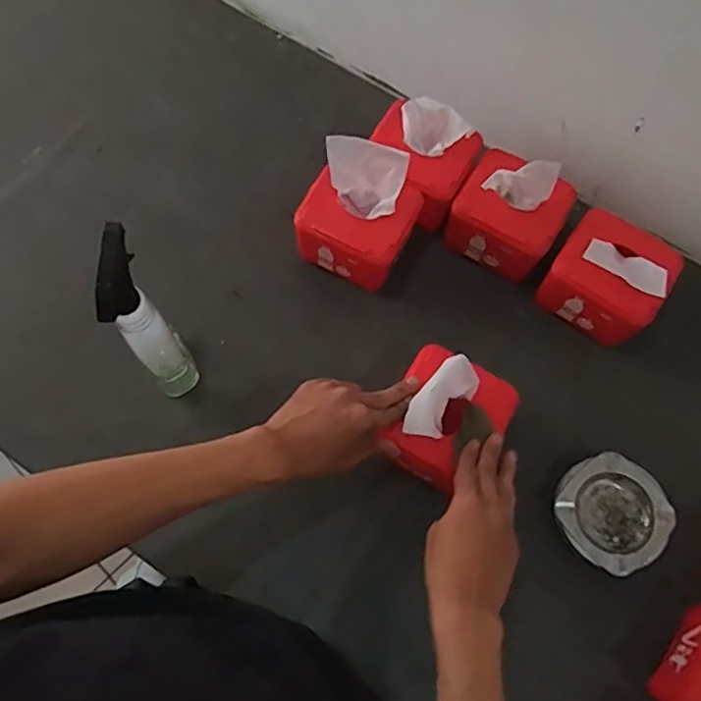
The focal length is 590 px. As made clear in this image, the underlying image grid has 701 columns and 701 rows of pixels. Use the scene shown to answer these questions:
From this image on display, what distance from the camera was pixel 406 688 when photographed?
1.992 feet

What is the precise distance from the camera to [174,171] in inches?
31.57

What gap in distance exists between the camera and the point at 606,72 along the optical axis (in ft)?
2.256

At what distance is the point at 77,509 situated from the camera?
40.1cm

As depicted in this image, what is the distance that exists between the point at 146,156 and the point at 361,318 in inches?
14.81

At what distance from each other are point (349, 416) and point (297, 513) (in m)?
0.179

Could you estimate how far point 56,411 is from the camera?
2.342 ft

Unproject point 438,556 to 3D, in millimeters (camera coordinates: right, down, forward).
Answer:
(74, 174, 498)

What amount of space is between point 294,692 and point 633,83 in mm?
701

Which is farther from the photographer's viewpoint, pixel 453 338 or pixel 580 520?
pixel 453 338

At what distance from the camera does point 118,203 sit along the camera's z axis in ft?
2.551

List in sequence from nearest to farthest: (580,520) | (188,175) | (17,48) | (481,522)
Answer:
1. (481,522)
2. (580,520)
3. (188,175)
4. (17,48)

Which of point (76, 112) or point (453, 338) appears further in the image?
point (76, 112)

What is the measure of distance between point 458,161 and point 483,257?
123mm

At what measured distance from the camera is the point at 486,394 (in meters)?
0.611

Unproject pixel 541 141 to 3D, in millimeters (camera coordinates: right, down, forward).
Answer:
(255, -278, 787)

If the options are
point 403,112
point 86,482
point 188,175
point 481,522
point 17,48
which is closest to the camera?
point 86,482

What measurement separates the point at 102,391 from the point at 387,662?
45.6 centimetres

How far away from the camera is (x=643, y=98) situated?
67.4 centimetres

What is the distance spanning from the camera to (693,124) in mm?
648

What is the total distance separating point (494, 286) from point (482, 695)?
1.565ft

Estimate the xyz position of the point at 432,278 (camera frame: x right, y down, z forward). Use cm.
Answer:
(10.6, -9.4, 76.5)

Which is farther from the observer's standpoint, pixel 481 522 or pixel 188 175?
pixel 188 175
